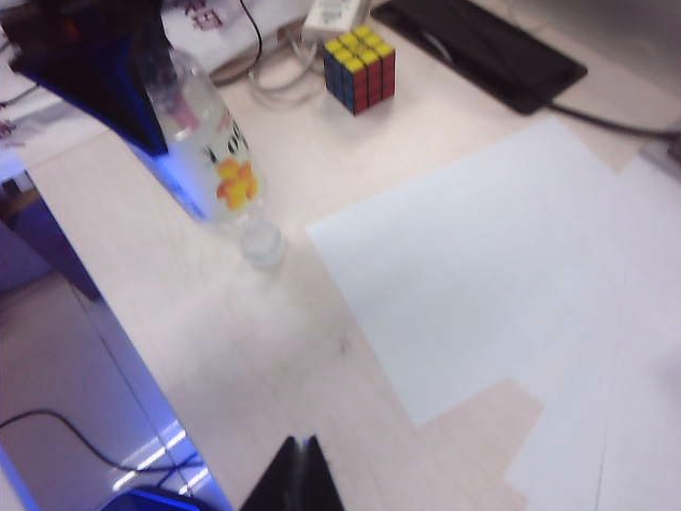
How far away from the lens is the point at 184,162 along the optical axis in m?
0.308

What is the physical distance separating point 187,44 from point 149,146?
0.367 m

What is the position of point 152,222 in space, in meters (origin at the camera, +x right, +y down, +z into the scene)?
(-0.188, -0.033, 0.492)

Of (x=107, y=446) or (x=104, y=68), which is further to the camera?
(x=107, y=446)

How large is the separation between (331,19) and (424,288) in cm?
34.9

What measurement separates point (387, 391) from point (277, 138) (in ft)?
0.996

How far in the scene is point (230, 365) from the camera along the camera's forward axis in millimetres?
409

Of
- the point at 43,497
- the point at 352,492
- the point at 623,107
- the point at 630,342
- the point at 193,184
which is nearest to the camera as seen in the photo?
the point at 193,184

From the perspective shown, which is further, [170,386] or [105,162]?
[105,162]

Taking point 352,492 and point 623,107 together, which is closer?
point 352,492

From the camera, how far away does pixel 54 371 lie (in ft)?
4.036

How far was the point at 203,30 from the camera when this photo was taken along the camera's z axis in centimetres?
60.1

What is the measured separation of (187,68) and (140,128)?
49 mm

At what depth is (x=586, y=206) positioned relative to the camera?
0.469 meters

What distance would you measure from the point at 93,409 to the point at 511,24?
117.8 cm

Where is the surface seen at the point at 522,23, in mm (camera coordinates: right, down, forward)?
(232, -296, 623)

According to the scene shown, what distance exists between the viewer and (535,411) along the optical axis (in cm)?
37.4

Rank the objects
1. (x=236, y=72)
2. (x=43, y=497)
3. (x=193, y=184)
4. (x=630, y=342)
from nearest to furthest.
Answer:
(x=193, y=184) → (x=630, y=342) → (x=236, y=72) → (x=43, y=497)

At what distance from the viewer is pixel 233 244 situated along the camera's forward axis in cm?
47.2

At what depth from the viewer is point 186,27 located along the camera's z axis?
0.605 meters

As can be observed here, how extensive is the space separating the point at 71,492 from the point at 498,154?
1.136m

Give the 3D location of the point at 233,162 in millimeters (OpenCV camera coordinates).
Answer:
(-72, -63, 334)

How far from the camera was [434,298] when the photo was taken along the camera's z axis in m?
0.429
